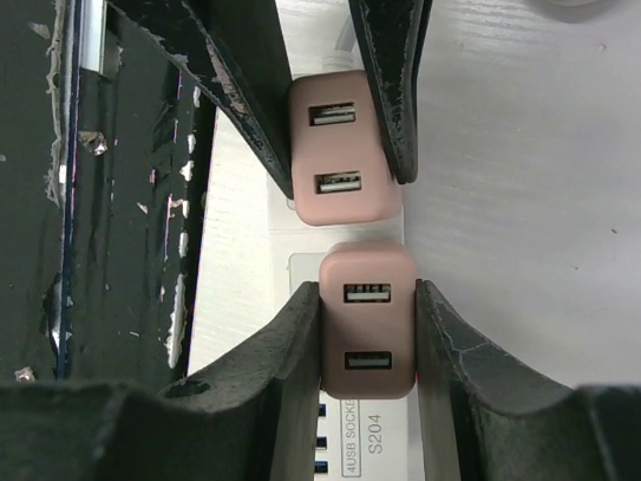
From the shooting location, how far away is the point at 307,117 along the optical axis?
132 millimetres

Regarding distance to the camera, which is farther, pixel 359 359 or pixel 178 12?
pixel 359 359

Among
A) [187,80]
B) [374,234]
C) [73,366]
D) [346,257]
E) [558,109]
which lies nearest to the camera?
[346,257]

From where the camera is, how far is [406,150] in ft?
0.426

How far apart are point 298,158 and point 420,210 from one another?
0.089 metres

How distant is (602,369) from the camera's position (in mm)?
200

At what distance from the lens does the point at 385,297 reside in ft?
0.442

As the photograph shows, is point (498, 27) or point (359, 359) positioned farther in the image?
point (498, 27)

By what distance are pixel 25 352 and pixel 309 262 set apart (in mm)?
178

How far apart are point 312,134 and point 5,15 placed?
0.628 ft

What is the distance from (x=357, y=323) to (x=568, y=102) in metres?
0.125

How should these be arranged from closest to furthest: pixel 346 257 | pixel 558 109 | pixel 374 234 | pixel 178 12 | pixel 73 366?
pixel 178 12
pixel 346 257
pixel 374 234
pixel 558 109
pixel 73 366

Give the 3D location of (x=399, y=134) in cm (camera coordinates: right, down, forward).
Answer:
(2.0, -2.6, 12.4)

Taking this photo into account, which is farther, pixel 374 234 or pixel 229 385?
pixel 374 234

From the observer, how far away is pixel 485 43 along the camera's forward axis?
191mm

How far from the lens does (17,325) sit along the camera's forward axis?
0.891 ft

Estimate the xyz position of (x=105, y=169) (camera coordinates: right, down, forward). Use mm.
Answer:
(-98, -33, 246)

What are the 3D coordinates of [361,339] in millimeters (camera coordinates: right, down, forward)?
(11, 26, 135)

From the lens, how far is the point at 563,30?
0.598 ft

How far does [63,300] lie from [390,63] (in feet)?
0.721

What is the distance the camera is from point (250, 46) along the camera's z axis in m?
0.118

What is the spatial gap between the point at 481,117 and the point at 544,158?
3.0 cm

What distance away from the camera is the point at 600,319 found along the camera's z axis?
197 millimetres
